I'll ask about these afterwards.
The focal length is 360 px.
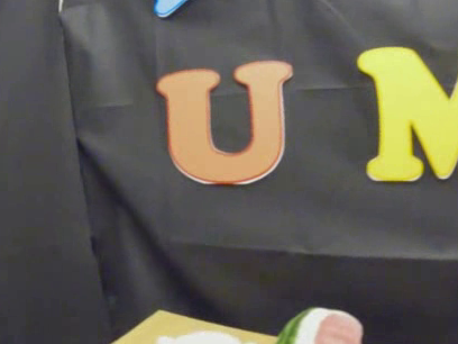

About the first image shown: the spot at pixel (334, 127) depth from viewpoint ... 72.4 cm.
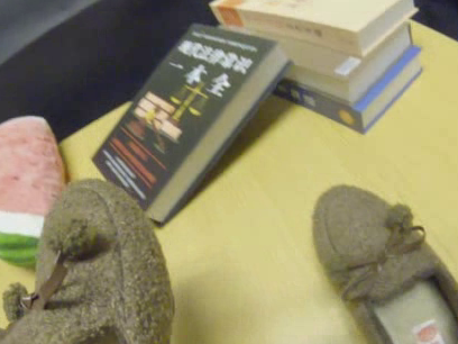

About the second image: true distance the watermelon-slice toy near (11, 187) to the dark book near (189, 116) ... 24.3 cm.
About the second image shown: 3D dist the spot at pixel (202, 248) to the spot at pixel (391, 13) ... 39.6 cm.
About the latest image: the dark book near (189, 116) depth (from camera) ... 42.0 cm.
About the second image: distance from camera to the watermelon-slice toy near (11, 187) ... 39.3 cm.
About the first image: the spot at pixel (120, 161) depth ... 92.5 cm.
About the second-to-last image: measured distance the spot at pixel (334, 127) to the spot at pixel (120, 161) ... 54.6 cm.
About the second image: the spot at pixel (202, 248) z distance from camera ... 38.7 cm.
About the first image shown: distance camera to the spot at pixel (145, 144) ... 90.0 cm.
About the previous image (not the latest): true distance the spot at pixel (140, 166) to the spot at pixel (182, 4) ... 50.5 cm.
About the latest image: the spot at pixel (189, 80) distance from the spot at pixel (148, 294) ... 36.3 cm.
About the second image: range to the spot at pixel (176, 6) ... 63.3 cm.
